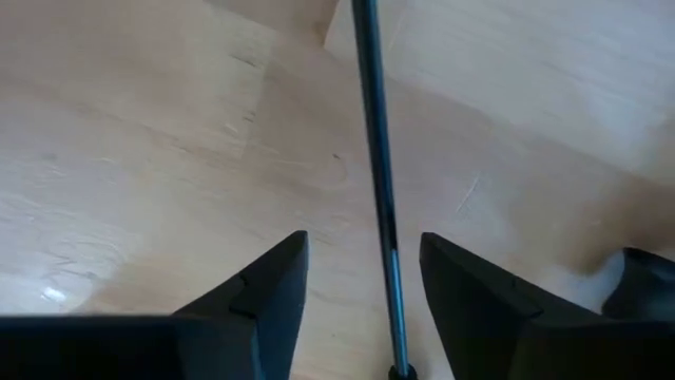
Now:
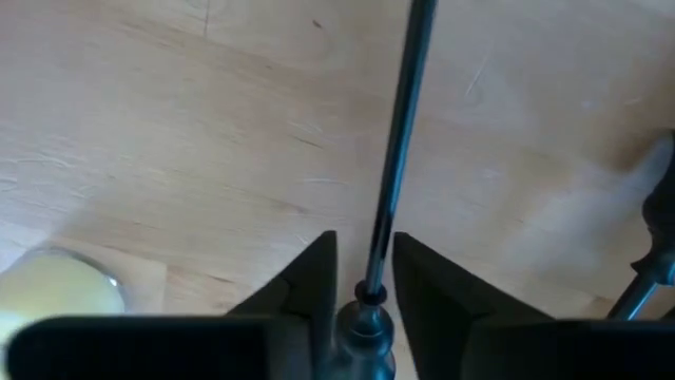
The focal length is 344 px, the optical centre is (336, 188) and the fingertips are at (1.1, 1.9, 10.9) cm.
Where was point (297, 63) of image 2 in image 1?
[318, 183]
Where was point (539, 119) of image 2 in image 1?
[517, 232]
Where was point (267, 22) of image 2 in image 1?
[295, 152]
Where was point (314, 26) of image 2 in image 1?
[334, 158]
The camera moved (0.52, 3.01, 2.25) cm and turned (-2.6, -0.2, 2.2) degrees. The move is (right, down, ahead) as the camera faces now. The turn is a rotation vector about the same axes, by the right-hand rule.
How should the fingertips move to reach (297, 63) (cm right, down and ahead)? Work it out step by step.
Match in image 1: (318, 183)
Lens distortion: small
With the camera's turn undone = (318, 183) rotated by (2.6, 0.2, -2.2) degrees = (319, 168)
Parallax in y = 168 - 63 = 105 px
Pixels from centre = 168 - 188 = -20 px
Depth = (focal length × move down - pixels from centre × move ahead) / parallax = (344 × 3.01 - (-20) × 2.25) / 105 = (1035.44 - (-45)) / 105 = 1080.44 / 105 = 10.3 cm
Right of the camera = (x - centre x) × depth / focal length = (297 - 336) × 10.3 / 344 = -1.2 cm
Down from the camera = (y - centre y) × depth / focal length = (63 - 188) × 10.3 / 344 = -3.7 cm
From the fingertips = (right, down, depth) - fingertips = (-1.2, -3.7, 10.3) - (1.1, 1.9, 10.9) = (-2.3, -5.6, -0.6) cm
Between the fingers? no
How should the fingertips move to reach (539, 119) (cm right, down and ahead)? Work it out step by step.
Match in image 1: (517, 232)
Lens distortion: small
With the camera's turn undone = (517, 232) rotated by (2.6, 0.2, -2.2) degrees = (519, 209)
Parallax in y = 209 - 119 = 90 px
Pixels from centre = 209 - 188 = 21 px
Depth = (focal length × move down - pixels from centre × move ahead) / parallax = (344 × 3.01 - 21 × 2.25) / 90 = (1035.44 - 47.25) / 90 = 988.19 / 90 = 11.0 cm
Right of the camera = (x - centre x) × depth / focal length = (539 - 336) × 11.0 / 344 = 6.5 cm
Down from the camera = (y - centre y) × depth / focal length = (119 - 188) × 11.0 / 344 = -2.2 cm
From the fingertips = (right, down, depth) - fingertips = (6.5, -2.2, 11.0) - (1.1, 1.9, 10.9) = (5.4, -4.1, 0.1) cm
Between the fingers? no
